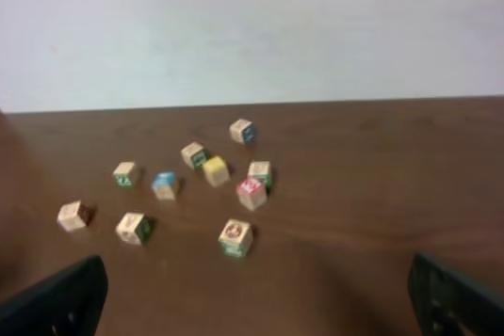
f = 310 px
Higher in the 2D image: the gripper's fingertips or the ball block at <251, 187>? the ball block at <251, 187>
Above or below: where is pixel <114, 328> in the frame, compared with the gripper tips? below
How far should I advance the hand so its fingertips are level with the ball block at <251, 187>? roughly 301 millimetres
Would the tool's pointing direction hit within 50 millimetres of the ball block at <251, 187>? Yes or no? no
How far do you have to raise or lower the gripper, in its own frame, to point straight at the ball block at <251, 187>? down 129 millimetres
